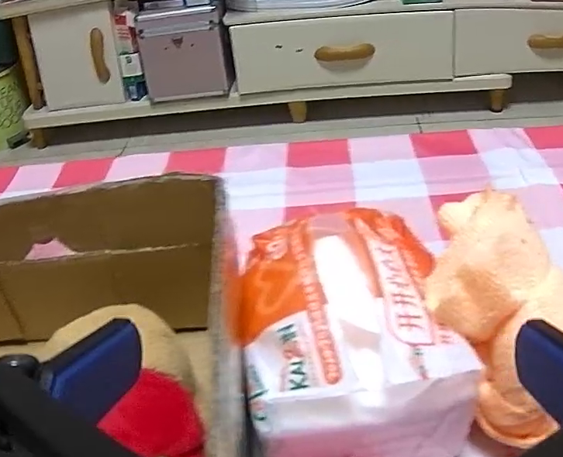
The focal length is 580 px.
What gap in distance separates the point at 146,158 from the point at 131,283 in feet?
0.703

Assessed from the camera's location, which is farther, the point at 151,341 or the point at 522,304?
the point at 151,341

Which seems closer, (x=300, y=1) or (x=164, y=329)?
(x=164, y=329)

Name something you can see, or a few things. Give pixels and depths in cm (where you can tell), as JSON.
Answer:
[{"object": "red strawberry-looking toy", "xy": [155, 412], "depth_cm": 20.9}, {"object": "tissue pack", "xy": [357, 343], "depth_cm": 21.0}, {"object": "tan plush", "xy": [149, 331]}]

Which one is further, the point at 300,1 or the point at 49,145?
the point at 49,145

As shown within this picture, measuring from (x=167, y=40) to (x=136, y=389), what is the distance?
1.149m

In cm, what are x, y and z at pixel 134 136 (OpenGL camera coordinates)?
(-36.9, 22.4, -140.3)

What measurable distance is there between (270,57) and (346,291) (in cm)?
110.4

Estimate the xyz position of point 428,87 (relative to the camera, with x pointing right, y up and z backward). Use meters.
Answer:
(0.337, 0.323, -1.279)

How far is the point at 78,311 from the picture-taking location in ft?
0.986

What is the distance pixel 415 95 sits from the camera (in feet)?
4.610

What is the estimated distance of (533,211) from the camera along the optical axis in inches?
14.20

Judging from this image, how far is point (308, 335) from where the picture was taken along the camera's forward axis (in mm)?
215

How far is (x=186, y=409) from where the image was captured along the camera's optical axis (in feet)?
0.728

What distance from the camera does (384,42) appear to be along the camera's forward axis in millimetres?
1220

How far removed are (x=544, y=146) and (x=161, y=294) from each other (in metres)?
0.319

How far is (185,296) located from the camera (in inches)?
11.64

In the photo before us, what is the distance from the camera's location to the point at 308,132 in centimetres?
132.1
